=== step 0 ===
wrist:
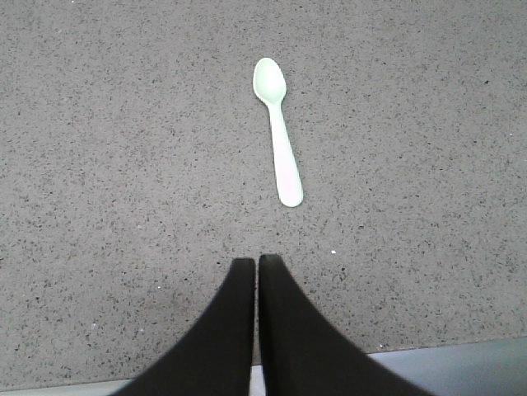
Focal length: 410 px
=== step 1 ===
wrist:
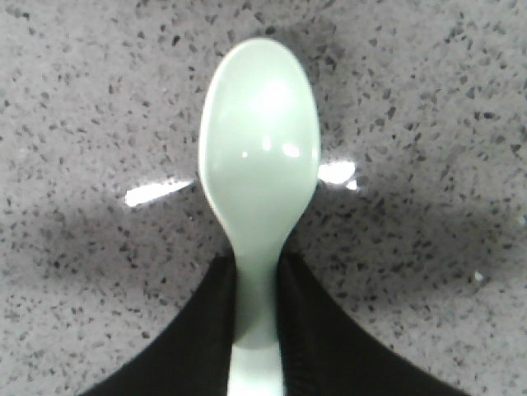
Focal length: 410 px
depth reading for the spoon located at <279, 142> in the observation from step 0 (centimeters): 37.1
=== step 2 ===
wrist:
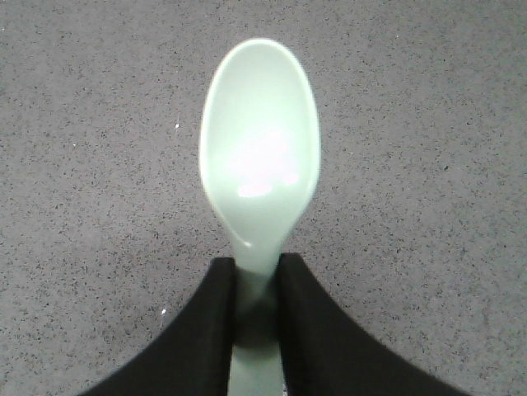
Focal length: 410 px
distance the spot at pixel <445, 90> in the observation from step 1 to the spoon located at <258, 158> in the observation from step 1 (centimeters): 5.5
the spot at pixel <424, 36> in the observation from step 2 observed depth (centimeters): 53.2
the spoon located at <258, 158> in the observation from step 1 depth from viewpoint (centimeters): 10.9
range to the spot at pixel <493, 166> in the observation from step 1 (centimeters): 11.7
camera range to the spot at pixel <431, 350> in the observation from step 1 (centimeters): 13.0
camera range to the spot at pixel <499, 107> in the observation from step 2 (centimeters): 49.1
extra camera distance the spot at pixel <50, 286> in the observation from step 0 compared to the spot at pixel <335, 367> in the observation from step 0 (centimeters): 25.0
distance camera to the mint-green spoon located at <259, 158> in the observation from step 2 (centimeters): 12.8
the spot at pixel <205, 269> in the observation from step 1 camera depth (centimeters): 12.4
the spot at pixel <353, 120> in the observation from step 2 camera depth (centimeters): 47.7
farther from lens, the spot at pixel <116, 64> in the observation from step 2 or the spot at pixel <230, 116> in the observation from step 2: spot at pixel <116, 64> in the observation from step 2
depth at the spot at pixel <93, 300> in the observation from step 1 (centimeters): 12.7
